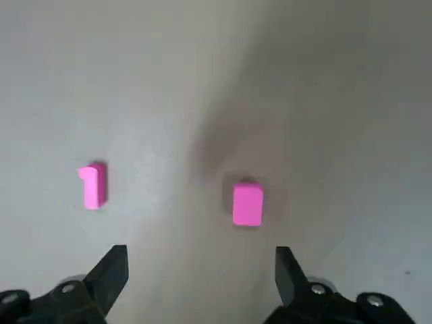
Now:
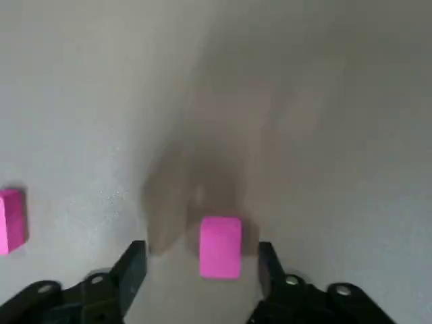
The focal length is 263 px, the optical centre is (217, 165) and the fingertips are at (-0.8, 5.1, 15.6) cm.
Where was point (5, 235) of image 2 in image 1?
[96, 196]
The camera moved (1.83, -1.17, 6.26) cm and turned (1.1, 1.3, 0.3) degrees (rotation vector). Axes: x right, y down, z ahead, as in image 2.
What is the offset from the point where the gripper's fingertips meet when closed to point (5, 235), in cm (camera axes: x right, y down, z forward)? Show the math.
Match in image 1: (96, 196)
Lens distortion: small
Corrected for the turn = (96, 196) rotated by (-1.1, -1.3, -0.3) degrees = (89, 202)
Parallax in x = 89 - 5 = 84 px
Pixels from centre = 89 - 217 = -128 px
Depth = (focal length * move right - pixels from centre * move ahead) / parallax = (263 * 1.83 - (-128) * 6.26) / 84 = (481.29 - (-801.28)) / 84 = 1282.57 / 84 = 15.3 cm
Right of the camera ~ -12.5 cm
Down from the camera ~ 4.1 cm
Offset = (right, down, depth) - fingertips = (-12.5, 4.1, 15.3) - (-0.8, 5.1, 15.6) = (-11.7, -1.0, -0.3) cm
Between the fingers? no
